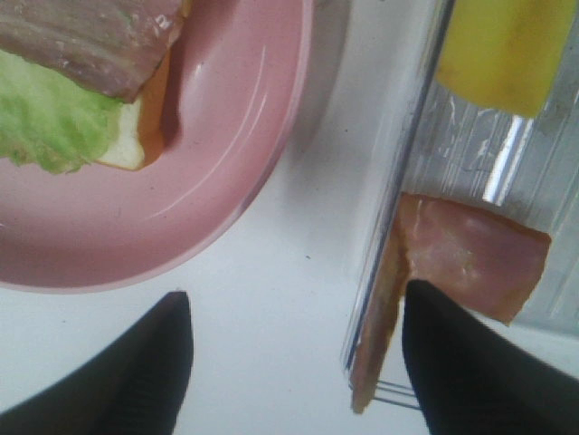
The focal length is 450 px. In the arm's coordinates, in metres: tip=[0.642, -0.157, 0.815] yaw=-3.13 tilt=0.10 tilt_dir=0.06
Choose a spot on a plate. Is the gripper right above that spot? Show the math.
Plate: pixel (95, 228)
Where the gripper would land: (303, 225)
Error right in the picture ~ -0.084 m
Error up in the picture ~ -0.005 m
Picture right, in the arm's axes = (cos(yaw), sin(yaw)) = (cos(-3.13), sin(-3.13)) = (-1.000, -0.012)
Picture up, in the arm's axes = (-sin(yaw), cos(yaw)) = (0.012, -1.000)
Move = error right * picture right + error up * picture up = -0.084 * (-1.000, -0.012) + (-0.005) * (0.012, -1.000) = (0.084, 0.006) m
Goal = tip + move = (0.642, -0.157) + (0.084, 0.006) = (0.726, -0.151) m
Length of the move = sqrt(0.084**2 + 0.006**2) = 0.084 m
Lined up (within 0.02 m)? 0.084 >= 0.02, so no
